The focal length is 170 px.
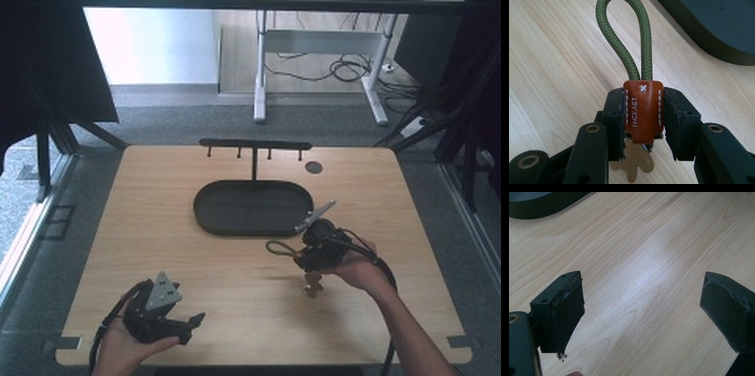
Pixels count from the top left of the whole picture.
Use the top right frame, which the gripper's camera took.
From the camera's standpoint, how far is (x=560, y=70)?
0.184m

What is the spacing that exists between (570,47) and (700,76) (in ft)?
0.487

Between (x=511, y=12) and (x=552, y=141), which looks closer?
(x=552, y=141)

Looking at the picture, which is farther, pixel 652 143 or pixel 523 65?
pixel 523 65

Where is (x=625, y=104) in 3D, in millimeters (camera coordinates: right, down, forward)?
(-4, 7, 97)

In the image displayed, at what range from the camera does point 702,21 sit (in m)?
0.191

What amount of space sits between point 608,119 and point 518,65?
16.7cm

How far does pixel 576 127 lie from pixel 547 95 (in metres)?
0.049

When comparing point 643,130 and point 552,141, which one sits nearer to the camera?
point 643,130

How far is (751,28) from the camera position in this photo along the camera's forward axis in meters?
0.190

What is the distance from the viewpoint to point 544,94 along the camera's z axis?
0.180m

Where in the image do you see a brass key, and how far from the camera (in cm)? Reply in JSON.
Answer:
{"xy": [636, 162], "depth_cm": 16.2}

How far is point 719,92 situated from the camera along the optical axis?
0.181m

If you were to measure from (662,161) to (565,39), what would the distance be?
0.560ft

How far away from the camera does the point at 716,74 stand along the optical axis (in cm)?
18.4

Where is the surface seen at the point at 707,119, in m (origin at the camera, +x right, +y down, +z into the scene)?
(0.079, 0.029, 0.176)

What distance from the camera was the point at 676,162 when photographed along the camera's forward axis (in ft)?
0.557

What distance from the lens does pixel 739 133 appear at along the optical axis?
174 mm
